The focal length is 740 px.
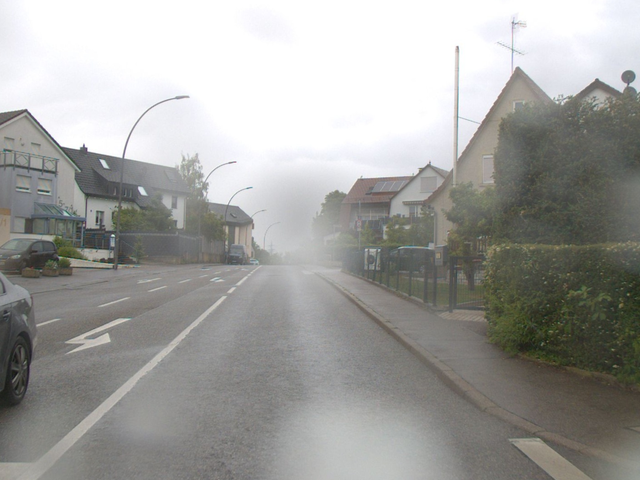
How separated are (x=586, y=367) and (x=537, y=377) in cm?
64

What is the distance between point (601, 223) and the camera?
11.3 meters

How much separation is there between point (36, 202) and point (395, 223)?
3812cm

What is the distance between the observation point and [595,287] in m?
7.79

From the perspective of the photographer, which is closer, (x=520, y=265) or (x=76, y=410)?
(x=76, y=410)

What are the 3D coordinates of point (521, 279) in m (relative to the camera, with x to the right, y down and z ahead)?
(2.54, 0.48, 9.37)

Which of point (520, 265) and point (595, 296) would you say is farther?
point (520, 265)

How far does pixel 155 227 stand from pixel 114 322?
52.0 m

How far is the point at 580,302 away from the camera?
7949mm

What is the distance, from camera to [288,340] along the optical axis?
11149 millimetres

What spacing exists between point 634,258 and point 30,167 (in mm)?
52224

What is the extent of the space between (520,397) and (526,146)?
6.13 meters

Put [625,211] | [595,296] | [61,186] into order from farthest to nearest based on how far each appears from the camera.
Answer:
[61,186] > [625,211] > [595,296]

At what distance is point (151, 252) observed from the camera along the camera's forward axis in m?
63.1

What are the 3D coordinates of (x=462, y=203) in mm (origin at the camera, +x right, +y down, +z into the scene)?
(3965, -956, 20531)

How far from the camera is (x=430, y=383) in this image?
25.6 ft

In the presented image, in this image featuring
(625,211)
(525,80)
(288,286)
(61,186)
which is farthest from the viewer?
(61,186)

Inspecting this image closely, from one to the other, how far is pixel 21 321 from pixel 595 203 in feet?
27.8

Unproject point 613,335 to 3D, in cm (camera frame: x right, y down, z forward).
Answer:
(304, 94, 768)

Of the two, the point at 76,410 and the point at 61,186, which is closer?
the point at 76,410

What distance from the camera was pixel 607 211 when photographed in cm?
1132

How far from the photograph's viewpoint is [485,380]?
7471 millimetres

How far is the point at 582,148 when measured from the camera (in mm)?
11738
